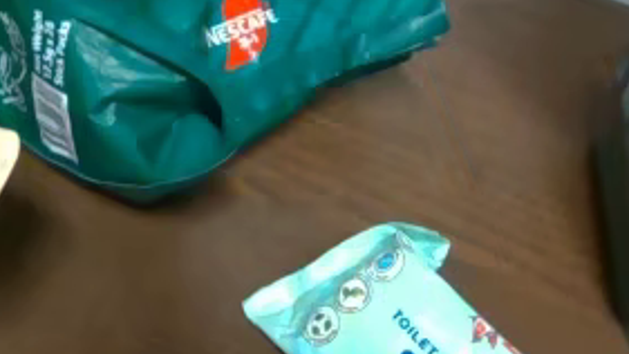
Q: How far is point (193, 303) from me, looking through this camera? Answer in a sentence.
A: Point (193, 303) has a depth from the camera of 27.5 centimetres.
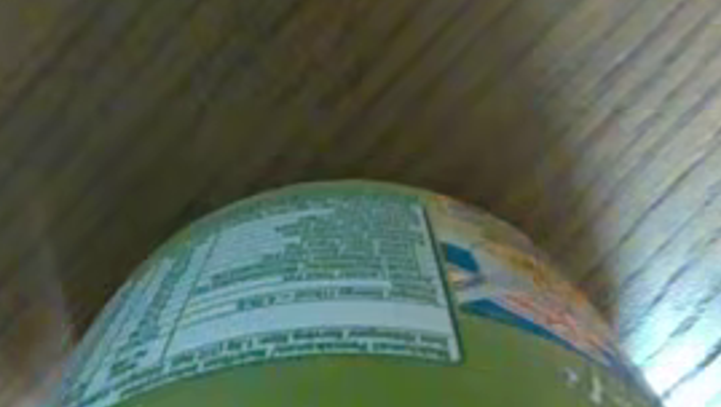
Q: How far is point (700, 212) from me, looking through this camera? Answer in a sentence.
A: Point (700, 212) has a depth from the camera of 10.6 centimetres.
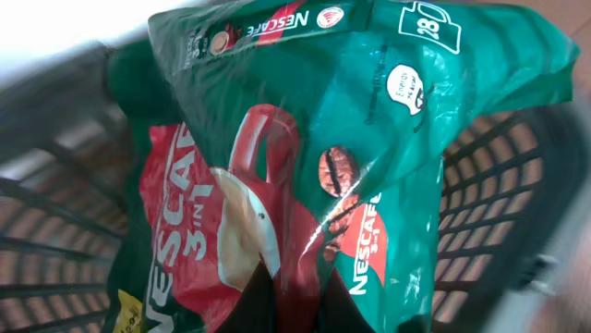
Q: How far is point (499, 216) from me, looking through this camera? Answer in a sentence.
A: Point (499, 216) has a depth from the camera of 23.4 centimetres.
